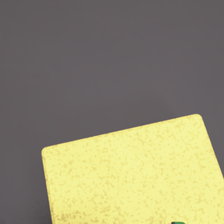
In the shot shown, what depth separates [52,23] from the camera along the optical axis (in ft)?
0.750

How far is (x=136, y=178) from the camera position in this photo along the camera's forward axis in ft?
0.525

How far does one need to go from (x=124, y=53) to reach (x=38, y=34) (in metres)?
0.077

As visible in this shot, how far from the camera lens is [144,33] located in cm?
22.9

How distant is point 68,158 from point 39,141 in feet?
0.145

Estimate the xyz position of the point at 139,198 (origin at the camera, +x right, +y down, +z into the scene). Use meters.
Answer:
(0.016, 0.052, 0.156)

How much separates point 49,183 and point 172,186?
0.074 m

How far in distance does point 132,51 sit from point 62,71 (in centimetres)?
6.2

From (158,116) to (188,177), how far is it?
0.195ft

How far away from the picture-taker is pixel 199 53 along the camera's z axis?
22.5cm

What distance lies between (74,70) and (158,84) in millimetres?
71

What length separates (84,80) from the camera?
213 mm

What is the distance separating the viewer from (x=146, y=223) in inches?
5.99

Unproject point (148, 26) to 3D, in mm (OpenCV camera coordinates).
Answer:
(32, -76, 232)

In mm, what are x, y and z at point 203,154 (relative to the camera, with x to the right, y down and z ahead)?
(58, 27, 166)

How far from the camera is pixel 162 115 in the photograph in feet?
0.677

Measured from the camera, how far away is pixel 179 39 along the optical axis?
229 millimetres

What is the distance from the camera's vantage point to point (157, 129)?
0.170m
